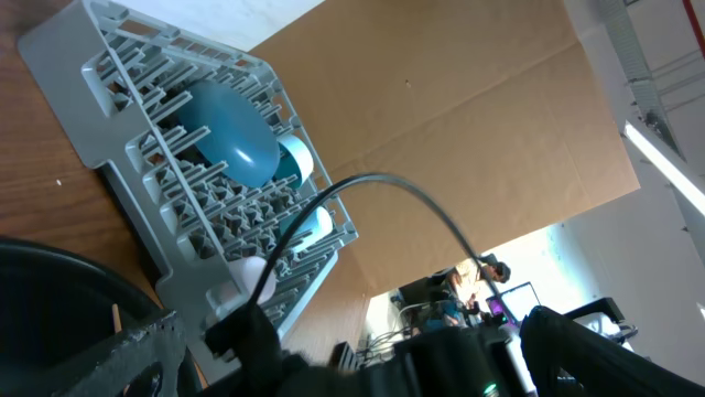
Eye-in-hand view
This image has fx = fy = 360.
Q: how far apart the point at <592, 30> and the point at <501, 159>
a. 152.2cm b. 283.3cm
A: b
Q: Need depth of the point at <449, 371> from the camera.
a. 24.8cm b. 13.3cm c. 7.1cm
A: a
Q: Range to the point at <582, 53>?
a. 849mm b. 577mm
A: a
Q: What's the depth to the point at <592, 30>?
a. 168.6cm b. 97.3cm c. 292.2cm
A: c
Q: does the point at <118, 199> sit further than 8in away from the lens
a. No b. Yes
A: b
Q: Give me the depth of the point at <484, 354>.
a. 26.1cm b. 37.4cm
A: a
